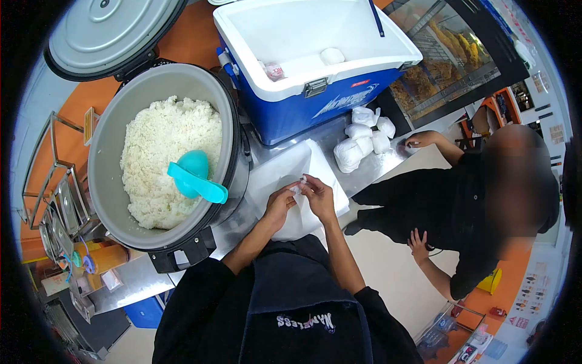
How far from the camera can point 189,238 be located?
0.254 m

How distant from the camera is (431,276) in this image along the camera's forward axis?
0.532 meters

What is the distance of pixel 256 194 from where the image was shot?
584mm

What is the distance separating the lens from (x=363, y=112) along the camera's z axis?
0.622 meters

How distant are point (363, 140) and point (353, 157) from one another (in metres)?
0.109

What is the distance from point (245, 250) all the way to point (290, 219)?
0.733 feet

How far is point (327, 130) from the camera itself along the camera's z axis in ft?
2.315

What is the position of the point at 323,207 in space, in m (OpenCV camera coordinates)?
(0.071, 0.059, 0.455)

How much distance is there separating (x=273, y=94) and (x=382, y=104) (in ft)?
1.943

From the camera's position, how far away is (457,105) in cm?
38.6

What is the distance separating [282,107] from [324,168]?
32.2 cm

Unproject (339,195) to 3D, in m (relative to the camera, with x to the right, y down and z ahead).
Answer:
(0.153, 0.041, 0.625)

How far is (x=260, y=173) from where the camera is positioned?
0.583 meters

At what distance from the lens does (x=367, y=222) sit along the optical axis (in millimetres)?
1180

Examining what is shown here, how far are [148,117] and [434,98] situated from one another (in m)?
0.856

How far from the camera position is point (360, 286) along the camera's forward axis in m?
0.374

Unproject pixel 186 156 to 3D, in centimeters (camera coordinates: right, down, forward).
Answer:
(-21.4, -5.4, 32.2)

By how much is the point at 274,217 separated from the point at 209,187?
22.8 cm
